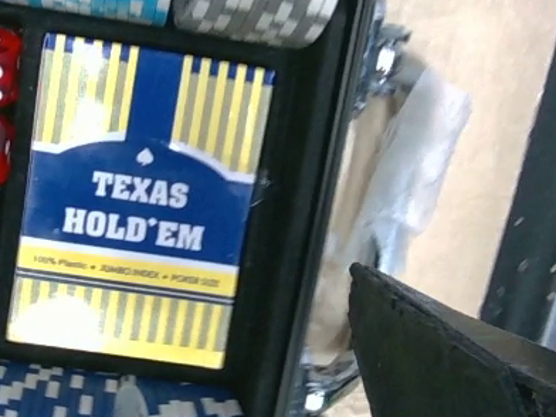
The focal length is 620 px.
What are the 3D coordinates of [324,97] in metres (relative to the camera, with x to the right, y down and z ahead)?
(0.011, -0.029, 0.166)

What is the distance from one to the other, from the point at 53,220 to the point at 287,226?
67mm

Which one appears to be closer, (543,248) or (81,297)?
(81,297)

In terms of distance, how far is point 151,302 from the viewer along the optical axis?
180 mm

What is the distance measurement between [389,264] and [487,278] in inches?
1.70

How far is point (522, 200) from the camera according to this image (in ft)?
0.80

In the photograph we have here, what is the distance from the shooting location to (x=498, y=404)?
0.09 meters

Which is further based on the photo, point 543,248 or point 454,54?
point 543,248

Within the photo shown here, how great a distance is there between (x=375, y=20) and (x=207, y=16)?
47 millimetres

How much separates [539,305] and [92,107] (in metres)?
0.19

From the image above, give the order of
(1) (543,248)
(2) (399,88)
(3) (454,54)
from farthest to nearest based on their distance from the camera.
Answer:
(1) (543,248) > (3) (454,54) > (2) (399,88)

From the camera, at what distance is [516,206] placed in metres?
0.24

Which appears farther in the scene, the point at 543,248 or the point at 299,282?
the point at 543,248

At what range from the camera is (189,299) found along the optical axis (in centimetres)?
18.3

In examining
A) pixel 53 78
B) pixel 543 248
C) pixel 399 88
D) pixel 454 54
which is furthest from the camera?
pixel 543 248

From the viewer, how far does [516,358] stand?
0.10 m

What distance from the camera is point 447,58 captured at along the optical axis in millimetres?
216

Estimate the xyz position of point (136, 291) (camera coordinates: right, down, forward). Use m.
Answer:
(-0.042, 0.024, 0.179)

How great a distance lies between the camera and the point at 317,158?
16.9 cm

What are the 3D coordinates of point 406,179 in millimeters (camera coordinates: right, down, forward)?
(39, -9, 200)

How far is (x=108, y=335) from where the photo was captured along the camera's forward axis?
0.18m

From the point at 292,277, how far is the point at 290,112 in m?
0.05

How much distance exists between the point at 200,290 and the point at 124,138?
0.165 ft
